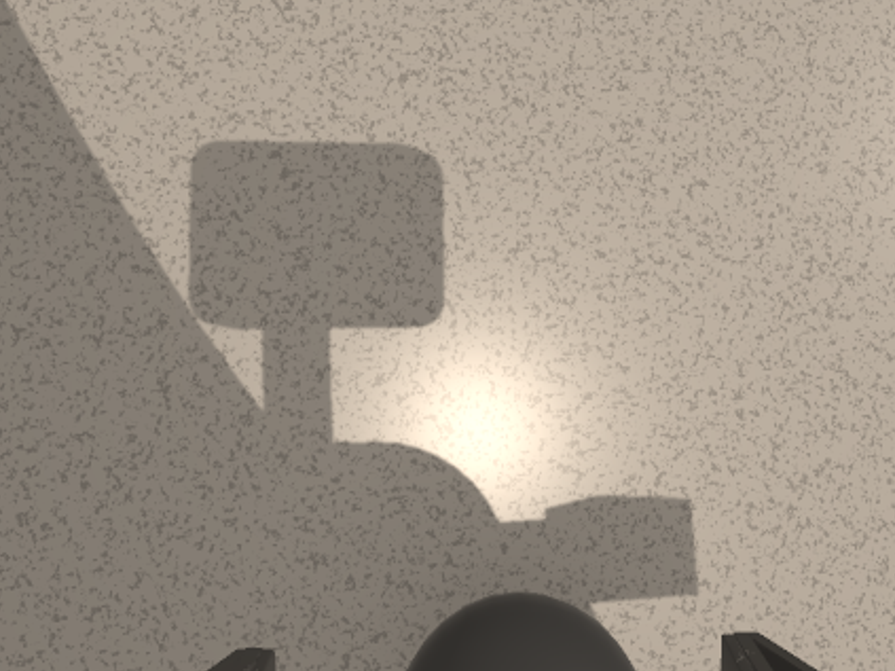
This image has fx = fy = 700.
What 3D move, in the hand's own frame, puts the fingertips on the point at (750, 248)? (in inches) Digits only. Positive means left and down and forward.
-2.7, -2.2, 3.4

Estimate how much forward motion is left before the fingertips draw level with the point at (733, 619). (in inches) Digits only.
2.4

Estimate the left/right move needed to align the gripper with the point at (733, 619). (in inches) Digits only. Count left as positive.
-2.4

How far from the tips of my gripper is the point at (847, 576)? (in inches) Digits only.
4.6

